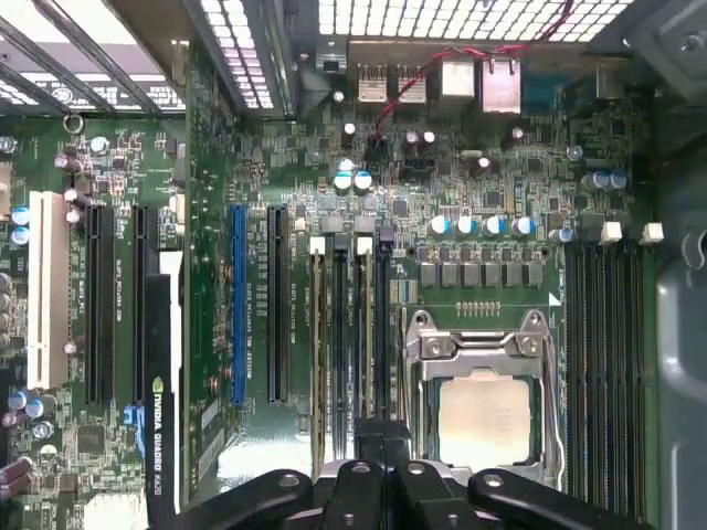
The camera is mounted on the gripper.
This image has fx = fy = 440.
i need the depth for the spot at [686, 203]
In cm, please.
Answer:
20.0
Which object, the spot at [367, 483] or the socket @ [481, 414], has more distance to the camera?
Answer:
socket @ [481, 414]
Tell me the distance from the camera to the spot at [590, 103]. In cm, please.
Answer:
19.9
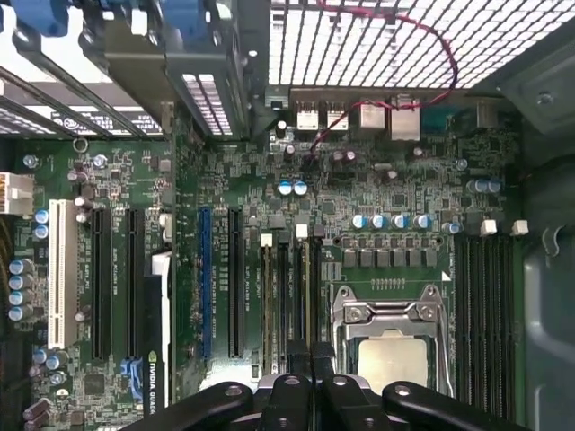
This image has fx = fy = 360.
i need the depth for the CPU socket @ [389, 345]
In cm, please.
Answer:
21.9
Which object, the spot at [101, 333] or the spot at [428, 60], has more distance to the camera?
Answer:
spot at [101, 333]
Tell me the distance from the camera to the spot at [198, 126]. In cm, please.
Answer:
18.6
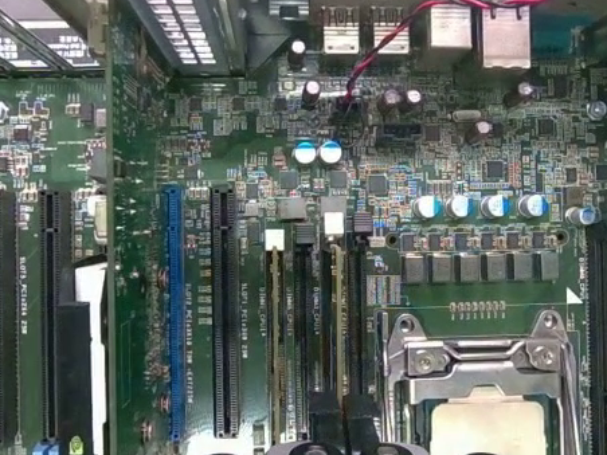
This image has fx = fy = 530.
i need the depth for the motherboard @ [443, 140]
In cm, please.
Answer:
20.4
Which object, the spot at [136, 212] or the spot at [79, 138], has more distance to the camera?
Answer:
spot at [79, 138]
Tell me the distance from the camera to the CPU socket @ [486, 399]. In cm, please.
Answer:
19.8
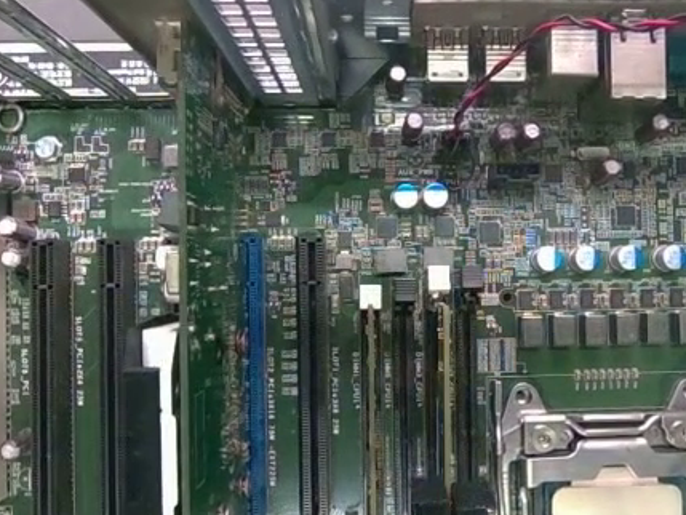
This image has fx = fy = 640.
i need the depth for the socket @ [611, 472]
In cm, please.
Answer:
19.4
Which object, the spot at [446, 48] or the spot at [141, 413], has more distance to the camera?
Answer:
spot at [446, 48]
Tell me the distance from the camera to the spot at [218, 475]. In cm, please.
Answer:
15.8
